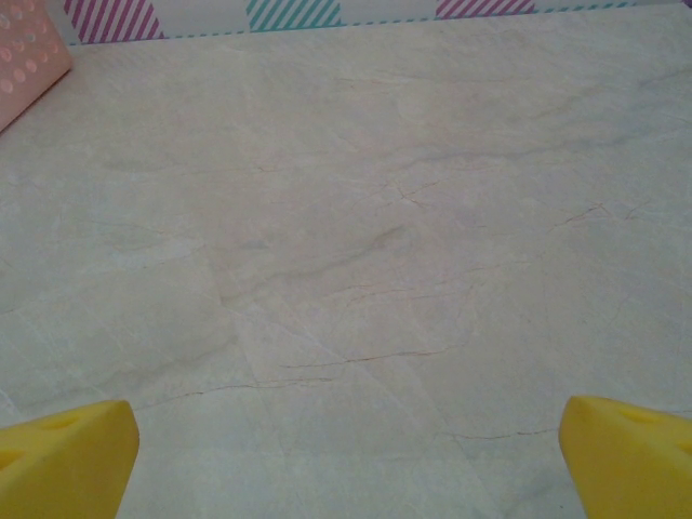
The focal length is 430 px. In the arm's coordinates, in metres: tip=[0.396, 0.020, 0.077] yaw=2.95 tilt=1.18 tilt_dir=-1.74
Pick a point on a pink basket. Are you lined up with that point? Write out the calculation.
Pink basket: at (35, 56)
Spot straight below the gripper: (360, 492)
Gap right in the image ≈ -0.235 m
Gap up in the image ≈ 0.294 m
Image right, in the arm's axes = (cos(yaw), sin(yaw)) = (cos(2.95), sin(2.95)) = (-0.982, 0.190)
Image up, in the arm's axes = (-sin(yaw), cos(yaw)) = (-0.190, -0.982)
Move = gap right × image right + gap up × image up = -0.235 × (-0.982, 0.190) + 0.294 × (-0.190, -0.982) = (0.175, -0.333) m
Target = tip + move = (0.396, 0.020) + (0.175, -0.333) = (0.571, -0.313) m
Length of the move = √(0.175² + (-0.333)²) = 0.376 m
Lined up (within 0.02 m)? 0.376 ≥ 0.02, so no
